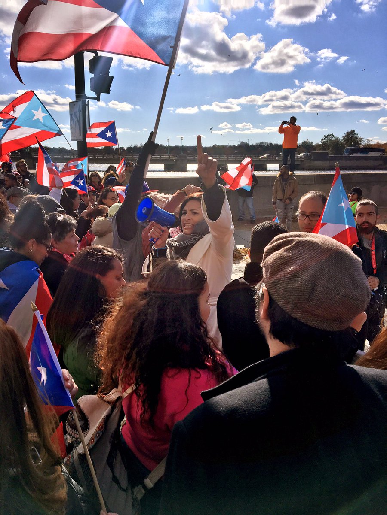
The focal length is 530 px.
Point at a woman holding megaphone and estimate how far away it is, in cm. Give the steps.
Pixel: (203, 234)
Endpoints: (198, 136), (220, 347)
Apparent span = sqrt((220 - 198)**2 + (347 - 136)**2) = 212 px
True span ~ 122.2 cm
Distance from the camera = focal length * true span / apparent span = 530 * 122.2 / 212 = 305.5 cm
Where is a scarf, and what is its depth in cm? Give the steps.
Pixel: (186, 241)
Endpoints: (168, 255), (207, 225)
Apparent span = sqrt((207 - 168)**2 + (255 - 225)**2) = 49 px
True span ~ 29.4 cm
Distance from the camera = focal length * true span / apparent span = 530 * 29.4 / 49 = 318.0 cm
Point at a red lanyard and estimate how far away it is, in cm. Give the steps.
Pixel: (373, 255)
Endpoints: (373, 234), (374, 275)
Apparent span = sqrt((374 - 373)**2 + (275 - 234)**2) = 41 px
True span ~ 27.6 cm
Distance from the camera = focal length * true span / apparent span = 530 * 27.6 / 41 = 356.8 cm
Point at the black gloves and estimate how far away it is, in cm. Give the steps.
Pixel: (147, 151)
Endpoints: (139, 165), (152, 131)
Apparent span = sqrt((152 - 139)**2 + (165 - 131)**2) = 36 px
True span ~ 21.0 cm
Distance from the camera = focal length * true span / apparent span = 530 * 21.0 / 36 = 309.2 cm
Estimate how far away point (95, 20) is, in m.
3.311
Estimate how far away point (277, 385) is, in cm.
162.4
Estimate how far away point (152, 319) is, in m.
2.102
